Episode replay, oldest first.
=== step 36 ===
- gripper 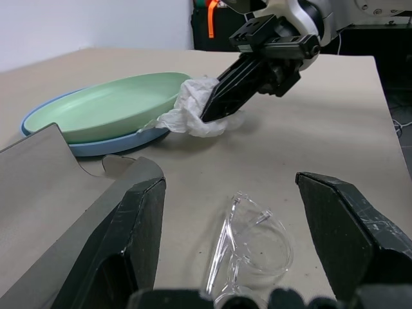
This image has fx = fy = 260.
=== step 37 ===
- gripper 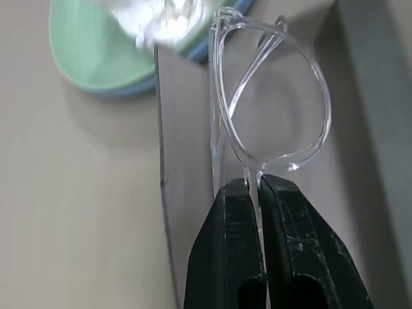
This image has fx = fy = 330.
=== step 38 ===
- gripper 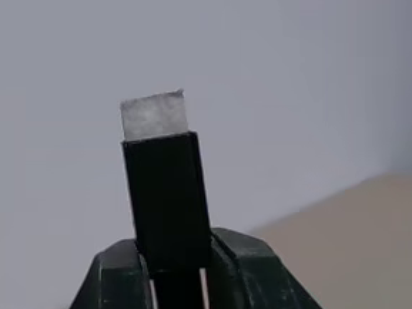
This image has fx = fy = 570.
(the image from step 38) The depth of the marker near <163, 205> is 4 in.
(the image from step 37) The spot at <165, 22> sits 8 in from the camera.
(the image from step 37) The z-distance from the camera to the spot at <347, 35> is 5 in.
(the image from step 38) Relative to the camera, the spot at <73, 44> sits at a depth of 25 in.
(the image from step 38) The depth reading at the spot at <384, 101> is 37 in.
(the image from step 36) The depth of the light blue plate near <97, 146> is 10 in.
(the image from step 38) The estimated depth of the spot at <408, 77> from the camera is 38 in.
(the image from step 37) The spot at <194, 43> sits 7 in from the camera.
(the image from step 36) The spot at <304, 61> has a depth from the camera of 8 in.
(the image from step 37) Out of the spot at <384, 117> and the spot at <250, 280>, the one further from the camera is the spot at <384, 117>.
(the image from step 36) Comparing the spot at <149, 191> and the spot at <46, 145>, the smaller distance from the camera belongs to the spot at <149, 191>.
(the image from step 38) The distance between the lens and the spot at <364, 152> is 37 in.
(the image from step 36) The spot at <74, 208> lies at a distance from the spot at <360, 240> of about 8 in.
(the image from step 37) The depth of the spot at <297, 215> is 3 in.
